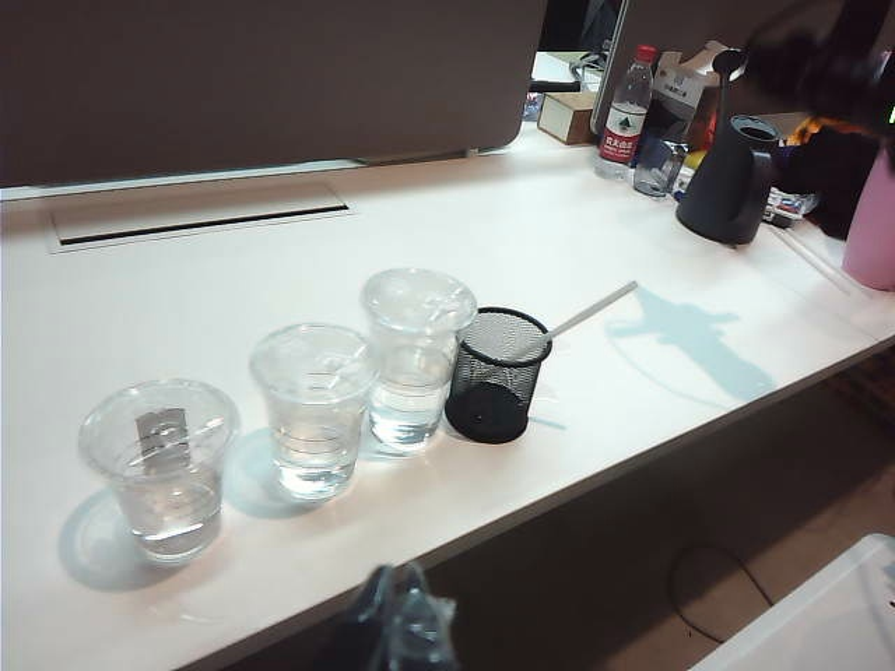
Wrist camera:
- Please find the distance between the medium cup at (157, 439) and the gripper's fingertips. Use a full sentence.
- The distance separating the medium cup at (157, 439) from the fingertips is 38.1 centimetres.
